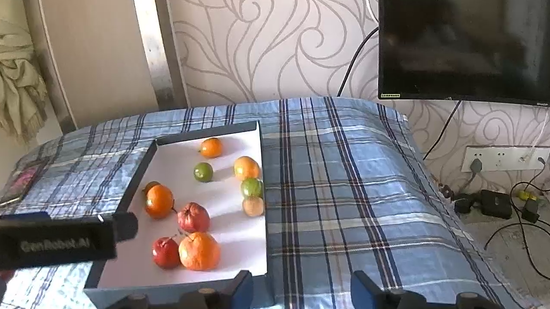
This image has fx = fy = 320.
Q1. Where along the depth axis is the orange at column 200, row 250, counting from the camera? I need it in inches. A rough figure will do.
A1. 11

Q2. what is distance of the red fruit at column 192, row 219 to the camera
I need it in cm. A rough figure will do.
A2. 31

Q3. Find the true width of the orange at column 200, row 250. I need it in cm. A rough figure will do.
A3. 4

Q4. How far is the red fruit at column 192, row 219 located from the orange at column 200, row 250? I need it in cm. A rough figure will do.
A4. 5

